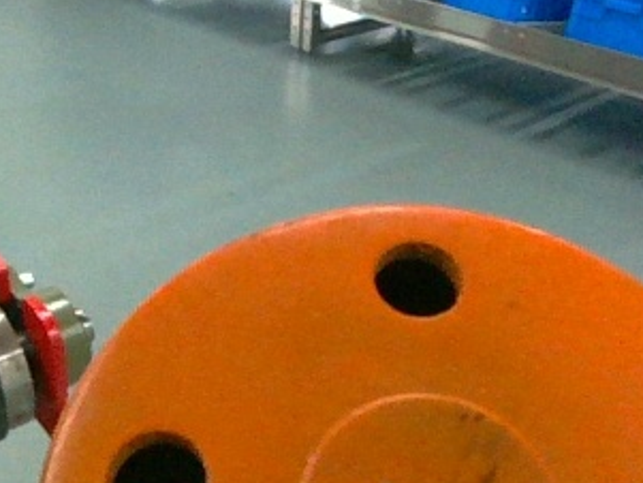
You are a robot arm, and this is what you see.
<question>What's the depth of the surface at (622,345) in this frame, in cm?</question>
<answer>8.2 cm</answer>
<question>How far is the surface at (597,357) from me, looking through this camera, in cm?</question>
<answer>8.1 cm</answer>
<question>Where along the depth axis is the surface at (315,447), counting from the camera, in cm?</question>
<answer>7.5 cm</answer>
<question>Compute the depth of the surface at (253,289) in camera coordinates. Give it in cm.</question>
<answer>8.4 cm</answer>
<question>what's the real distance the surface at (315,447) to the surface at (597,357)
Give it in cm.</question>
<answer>2.7 cm</answer>
